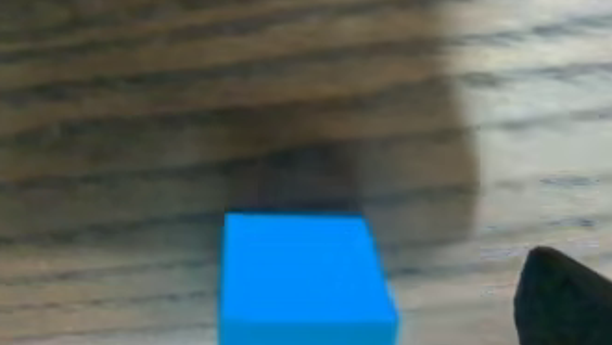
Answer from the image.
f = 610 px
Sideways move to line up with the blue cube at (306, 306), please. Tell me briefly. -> About 1.0 centimeters right, I think.
